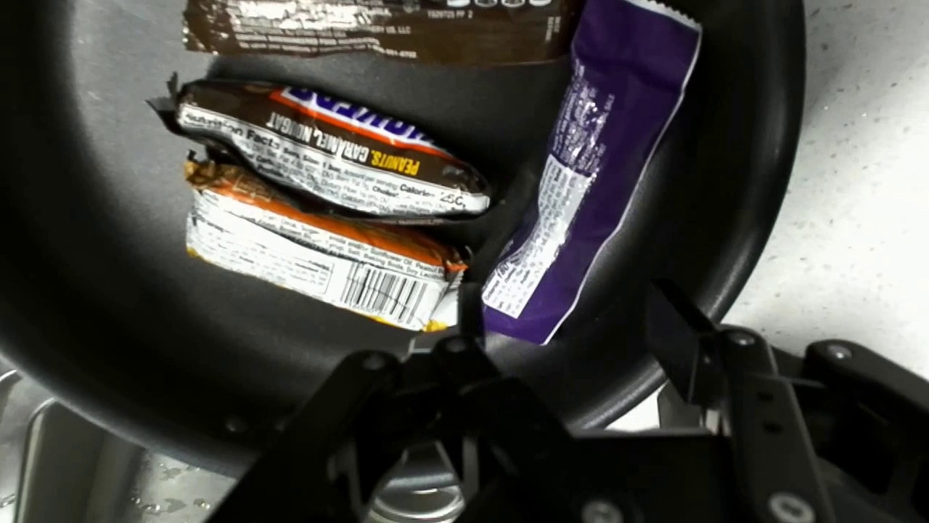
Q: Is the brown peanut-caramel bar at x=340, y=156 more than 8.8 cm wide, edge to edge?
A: Nope
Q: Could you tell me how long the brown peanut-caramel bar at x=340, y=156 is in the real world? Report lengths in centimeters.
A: 11.0 cm
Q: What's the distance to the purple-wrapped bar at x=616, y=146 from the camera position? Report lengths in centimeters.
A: 17.9 cm
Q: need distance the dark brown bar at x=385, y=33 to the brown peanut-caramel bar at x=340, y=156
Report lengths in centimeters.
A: 5.2 cm
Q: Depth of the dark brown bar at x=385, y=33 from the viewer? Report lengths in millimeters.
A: 164 mm
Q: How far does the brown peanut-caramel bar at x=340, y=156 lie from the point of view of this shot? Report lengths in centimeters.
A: 19.9 cm
